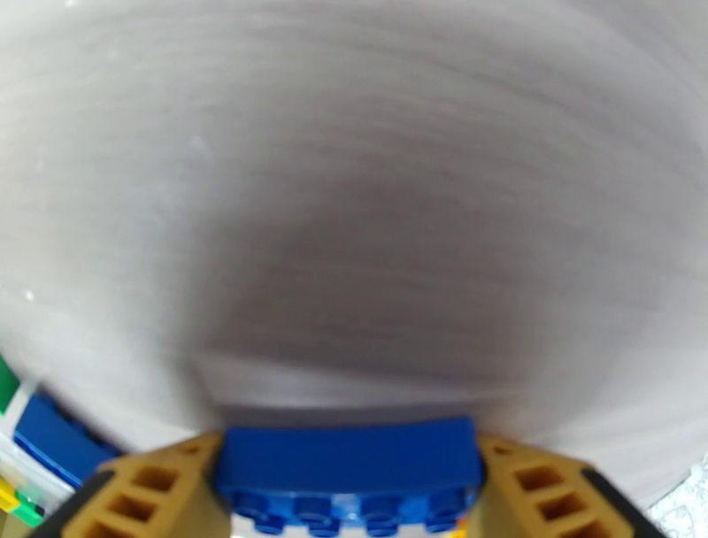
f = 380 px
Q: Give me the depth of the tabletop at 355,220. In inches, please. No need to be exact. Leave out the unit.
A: 2
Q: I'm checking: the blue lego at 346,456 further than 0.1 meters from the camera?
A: No
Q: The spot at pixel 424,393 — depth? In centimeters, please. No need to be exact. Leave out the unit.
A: 8
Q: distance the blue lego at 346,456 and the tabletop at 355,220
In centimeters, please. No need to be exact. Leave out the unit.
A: 5
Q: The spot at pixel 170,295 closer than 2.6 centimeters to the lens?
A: No
